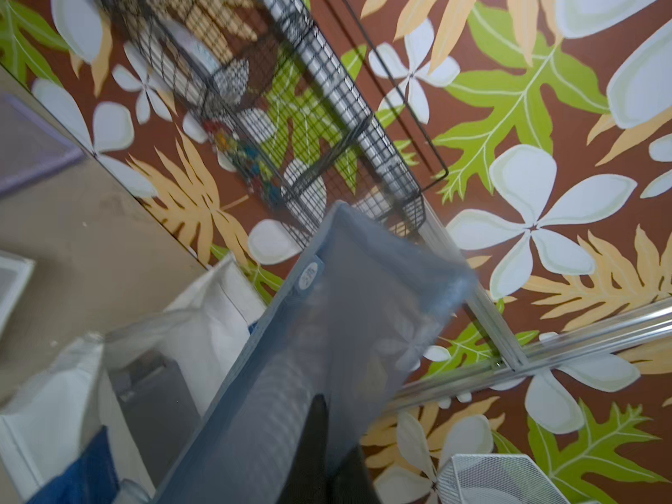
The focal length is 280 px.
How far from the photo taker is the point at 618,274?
433mm

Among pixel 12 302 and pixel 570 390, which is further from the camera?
pixel 570 390

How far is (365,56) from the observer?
0.343 meters

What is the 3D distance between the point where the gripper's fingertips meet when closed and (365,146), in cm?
32.6

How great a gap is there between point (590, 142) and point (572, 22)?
0.127 meters

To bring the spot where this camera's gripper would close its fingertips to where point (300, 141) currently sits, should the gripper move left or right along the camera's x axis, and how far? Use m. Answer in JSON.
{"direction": "left", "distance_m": 0.048}

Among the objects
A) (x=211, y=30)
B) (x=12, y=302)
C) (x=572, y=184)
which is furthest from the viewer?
(x=572, y=184)

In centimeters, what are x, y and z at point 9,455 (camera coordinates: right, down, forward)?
(-30.7, 17.8, 25.3)

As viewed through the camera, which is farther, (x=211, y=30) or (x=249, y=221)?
(x=249, y=221)

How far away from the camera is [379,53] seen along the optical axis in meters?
0.338

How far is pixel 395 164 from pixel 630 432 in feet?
1.468

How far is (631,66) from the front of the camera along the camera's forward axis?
31.1cm

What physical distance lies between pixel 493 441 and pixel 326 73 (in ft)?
1.893

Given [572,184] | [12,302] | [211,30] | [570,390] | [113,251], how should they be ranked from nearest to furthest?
1. [12,302]
2. [211,30]
3. [572,184]
4. [113,251]
5. [570,390]

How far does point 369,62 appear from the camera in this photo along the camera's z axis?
344 millimetres

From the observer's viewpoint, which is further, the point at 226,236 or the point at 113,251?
the point at 226,236

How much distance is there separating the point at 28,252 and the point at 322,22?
1.446ft

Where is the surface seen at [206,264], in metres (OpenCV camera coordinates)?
(-0.258, 0.023, 0.552)

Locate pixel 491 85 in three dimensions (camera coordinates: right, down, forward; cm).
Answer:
(18.1, -18.2, 33.8)

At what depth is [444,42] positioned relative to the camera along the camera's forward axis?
32.5 centimetres

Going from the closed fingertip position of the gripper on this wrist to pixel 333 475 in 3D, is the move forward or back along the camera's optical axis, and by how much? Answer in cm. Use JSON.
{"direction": "back", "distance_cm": 3.1}

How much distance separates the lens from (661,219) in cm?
38.6

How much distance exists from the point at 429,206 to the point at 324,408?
1.183ft

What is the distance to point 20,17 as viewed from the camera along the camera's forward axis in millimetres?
383

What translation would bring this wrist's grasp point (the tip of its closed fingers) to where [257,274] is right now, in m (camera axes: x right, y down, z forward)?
(-0.151, -0.009, 0.451)

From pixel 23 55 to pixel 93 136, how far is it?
0.418 feet

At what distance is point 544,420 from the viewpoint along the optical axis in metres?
0.454
